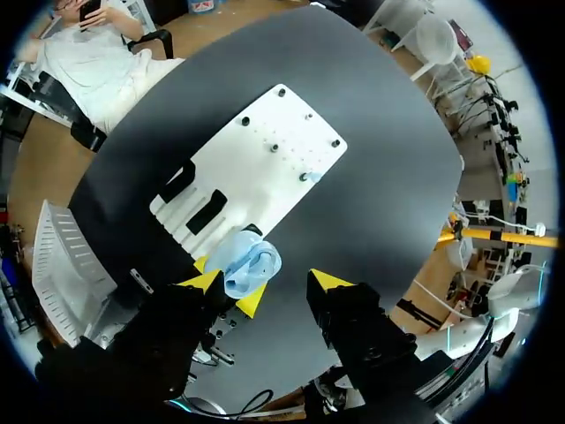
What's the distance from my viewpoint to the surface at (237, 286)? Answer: 12.7 cm
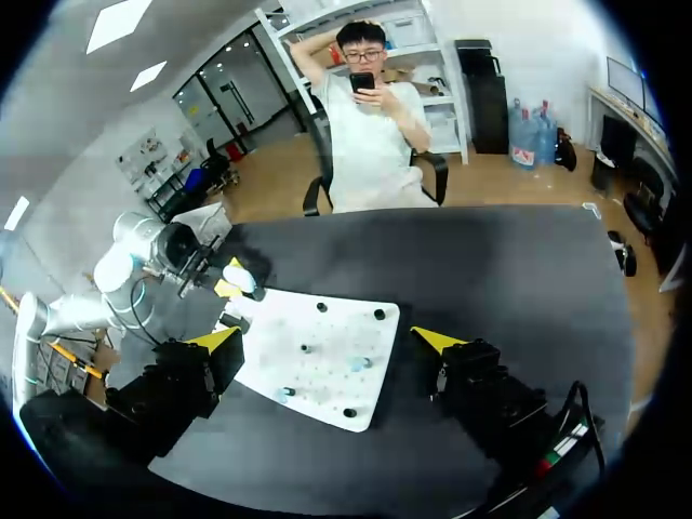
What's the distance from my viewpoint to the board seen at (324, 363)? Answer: 25.2 cm
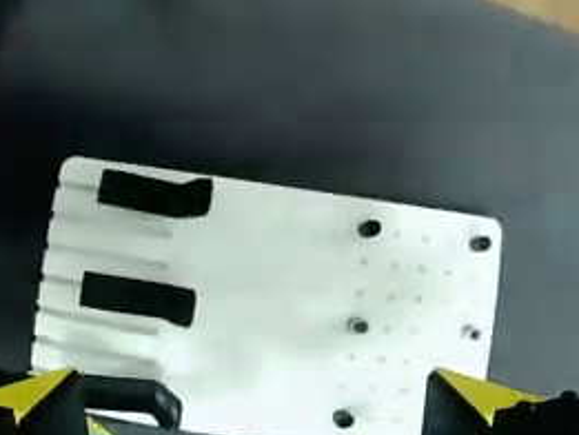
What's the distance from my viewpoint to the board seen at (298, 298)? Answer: 28.2 cm
